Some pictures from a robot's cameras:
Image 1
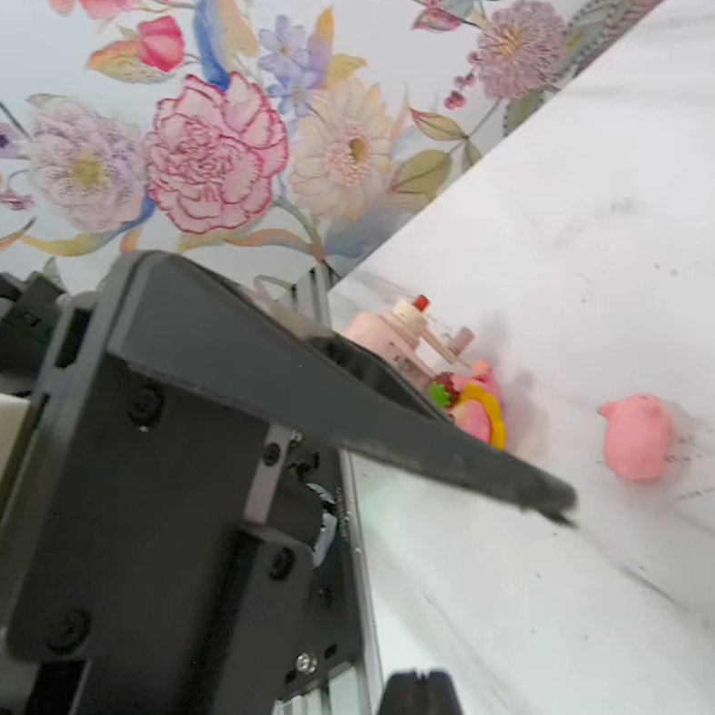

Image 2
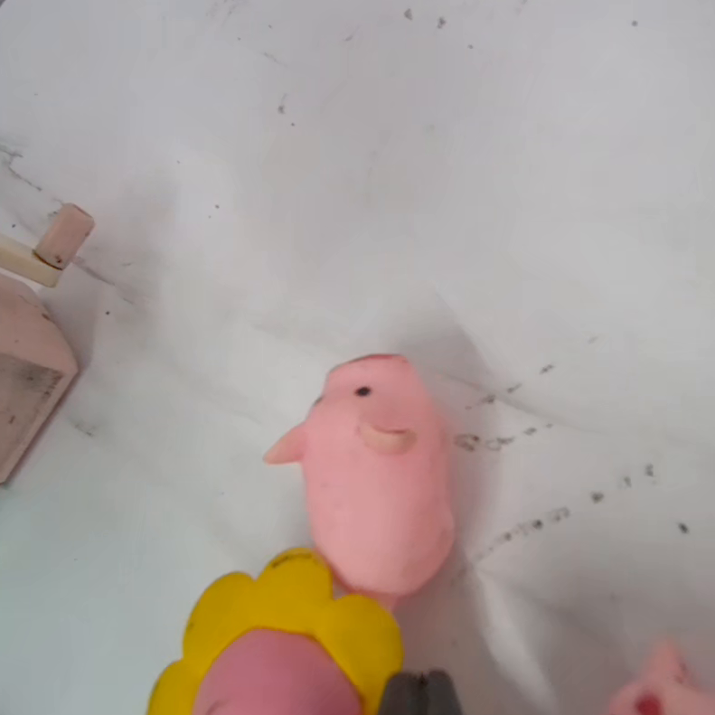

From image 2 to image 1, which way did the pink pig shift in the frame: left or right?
right
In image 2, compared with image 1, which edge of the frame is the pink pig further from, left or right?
right
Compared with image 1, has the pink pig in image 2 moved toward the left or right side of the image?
left
